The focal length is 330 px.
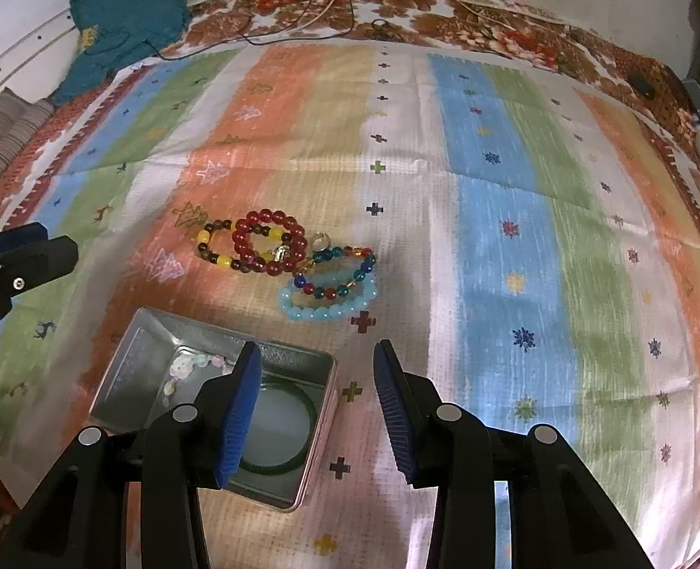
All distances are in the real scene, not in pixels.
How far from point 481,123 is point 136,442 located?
491 millimetres

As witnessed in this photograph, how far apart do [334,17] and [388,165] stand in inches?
22.67

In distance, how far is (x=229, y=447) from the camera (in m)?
0.071

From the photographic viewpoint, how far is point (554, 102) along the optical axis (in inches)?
18.03

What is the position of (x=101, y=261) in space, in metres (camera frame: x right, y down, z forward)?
(-0.263, -0.022, 0.279)

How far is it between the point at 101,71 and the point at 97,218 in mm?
611

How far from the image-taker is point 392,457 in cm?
19.9

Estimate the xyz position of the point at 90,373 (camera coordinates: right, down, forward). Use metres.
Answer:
(-0.220, 0.080, 0.212)

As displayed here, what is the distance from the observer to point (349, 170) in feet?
1.119

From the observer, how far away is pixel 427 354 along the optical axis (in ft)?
0.791

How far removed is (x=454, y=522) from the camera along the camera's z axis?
47mm

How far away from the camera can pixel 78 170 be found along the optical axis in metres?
0.368

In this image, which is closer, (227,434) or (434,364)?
(227,434)

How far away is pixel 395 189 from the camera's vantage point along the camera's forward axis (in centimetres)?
32.7

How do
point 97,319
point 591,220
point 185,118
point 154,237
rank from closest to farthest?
1. point 97,319
2. point 154,237
3. point 591,220
4. point 185,118

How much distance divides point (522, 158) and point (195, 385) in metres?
0.441

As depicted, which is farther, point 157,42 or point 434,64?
point 157,42

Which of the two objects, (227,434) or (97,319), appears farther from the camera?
(97,319)

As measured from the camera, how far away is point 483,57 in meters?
0.533

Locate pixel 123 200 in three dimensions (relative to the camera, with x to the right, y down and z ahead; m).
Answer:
(-0.274, -0.102, 0.326)

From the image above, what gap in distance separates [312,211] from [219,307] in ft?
0.423

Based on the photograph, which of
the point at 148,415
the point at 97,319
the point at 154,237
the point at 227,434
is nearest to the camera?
the point at 227,434

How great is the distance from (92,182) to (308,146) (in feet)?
1.040
